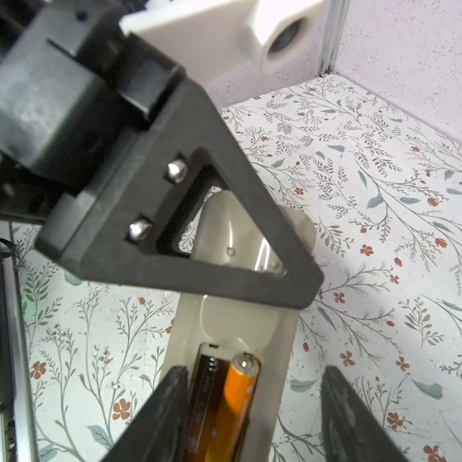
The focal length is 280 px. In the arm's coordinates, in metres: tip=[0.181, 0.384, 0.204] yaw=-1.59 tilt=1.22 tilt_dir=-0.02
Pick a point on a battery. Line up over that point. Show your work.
Battery: pixel (245, 367)
Going straight down, the gripper lands at: (251, 385)
Error right in the picture ≈ -0.002 m
Error up in the picture ≈ 0.005 m
Picture right, in the arm's axes = (cos(yaw), sin(yaw)) = (cos(-1.59), sin(-1.59)) = (-0.019, -1.000)
Picture up, in the arm's axes = (-sin(yaw), cos(yaw)) = (1.000, -0.019)
Move = error right × picture right + error up × picture up = -0.002 × (-0.019, -1.000) + 0.005 × (1.000, -0.019) = (0.005, 0.002) m
Goal = tip + move = (0.181, 0.384) + (0.005, 0.002) = (0.186, 0.386) m
Length of the move = √(0.005² + 0.002²) = 0.005 m
Already lined up (within 0.02 m)? 0.005 < 0.02, so yes
